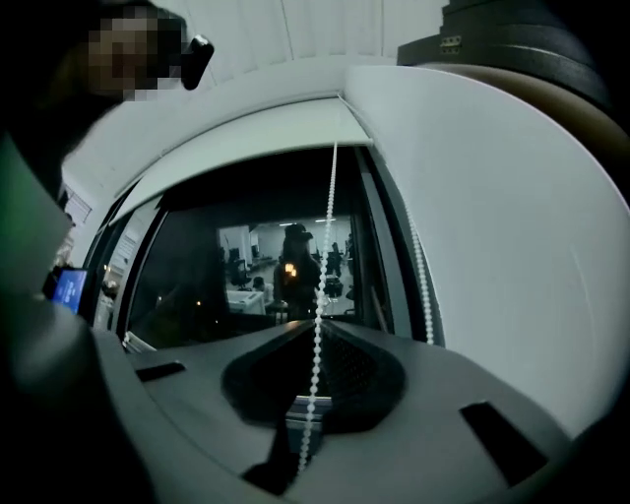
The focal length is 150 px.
Operator: What's the depth of pixel (414, 126) in this frame? Report lengths in centimetres. Round it.
Robot: 20
Operator: Let me check the distance from pixel (440, 344) to pixel (417, 146). Report lengths in centimetres. Round it.
Robot: 33
Operator: Depth-wise, which is further back, pixel (440, 344) or pixel (393, 151)?
Robot: pixel (393, 151)
Operator: quick check: pixel (394, 316) or pixel (449, 302) closer to cam?
Robot: pixel (449, 302)
Operator: I'd like to know which is nearer the camera: pixel (449, 232) or pixel (417, 146).
Robot: pixel (449, 232)
Operator: What's the as-the-crow-flies distance from pixel (393, 151) to pixel (414, 126)? Report lengths in centimetres. Round it.
Robot: 11
